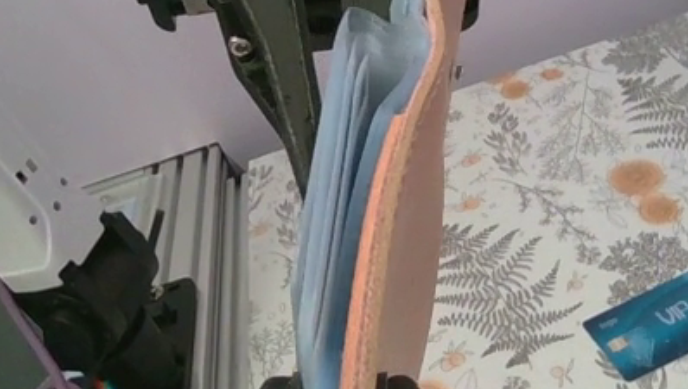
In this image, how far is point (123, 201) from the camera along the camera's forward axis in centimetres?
79.4

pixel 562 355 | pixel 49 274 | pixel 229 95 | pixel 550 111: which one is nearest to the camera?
pixel 49 274

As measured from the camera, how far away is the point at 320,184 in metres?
0.10

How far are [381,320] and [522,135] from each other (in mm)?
611

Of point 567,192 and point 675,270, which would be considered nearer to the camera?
point 675,270

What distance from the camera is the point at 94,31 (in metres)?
0.73

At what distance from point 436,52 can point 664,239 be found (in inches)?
18.93

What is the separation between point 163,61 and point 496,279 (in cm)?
41.1

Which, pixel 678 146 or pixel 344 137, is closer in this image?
pixel 344 137

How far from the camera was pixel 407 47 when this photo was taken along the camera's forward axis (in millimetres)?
105

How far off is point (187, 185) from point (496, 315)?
0.38 m

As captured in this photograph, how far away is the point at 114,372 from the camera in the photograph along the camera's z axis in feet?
1.72

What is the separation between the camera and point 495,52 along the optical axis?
2.555 feet

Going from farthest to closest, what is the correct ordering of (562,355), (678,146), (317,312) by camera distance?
(678,146) → (562,355) → (317,312)

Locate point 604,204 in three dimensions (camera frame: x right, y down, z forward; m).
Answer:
(0.200, 0.007, 0.575)

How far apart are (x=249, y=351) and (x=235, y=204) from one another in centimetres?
21.2

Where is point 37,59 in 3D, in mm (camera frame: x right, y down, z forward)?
(-311, -137, 738)

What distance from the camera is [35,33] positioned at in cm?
72.1

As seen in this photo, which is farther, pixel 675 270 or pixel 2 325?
pixel 2 325

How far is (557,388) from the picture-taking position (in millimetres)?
472

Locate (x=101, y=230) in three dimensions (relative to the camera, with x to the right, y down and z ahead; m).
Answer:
(-0.161, 0.024, 0.490)

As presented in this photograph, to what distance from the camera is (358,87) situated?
98 millimetres

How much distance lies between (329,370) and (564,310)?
46.4cm
